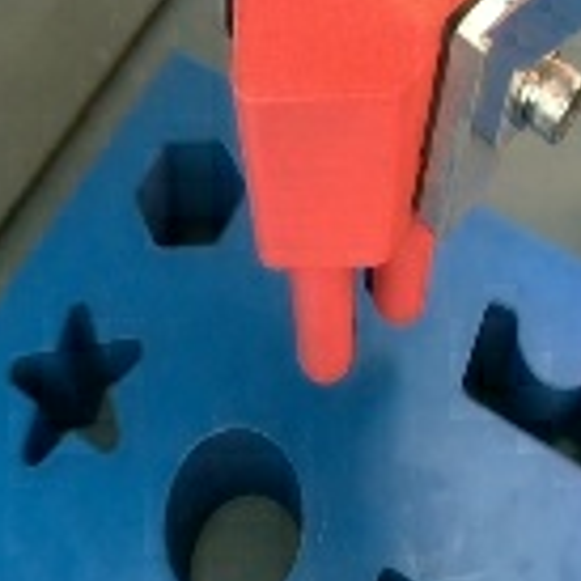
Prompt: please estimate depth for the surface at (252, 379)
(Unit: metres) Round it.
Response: 0.22

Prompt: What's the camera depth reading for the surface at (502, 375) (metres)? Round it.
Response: 0.24

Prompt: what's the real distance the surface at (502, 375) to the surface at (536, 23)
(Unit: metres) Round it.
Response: 0.16

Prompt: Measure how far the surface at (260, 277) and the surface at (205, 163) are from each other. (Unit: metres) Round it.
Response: 0.05

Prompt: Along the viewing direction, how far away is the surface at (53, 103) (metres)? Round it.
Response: 0.32

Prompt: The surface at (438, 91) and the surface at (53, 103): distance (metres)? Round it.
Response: 0.26

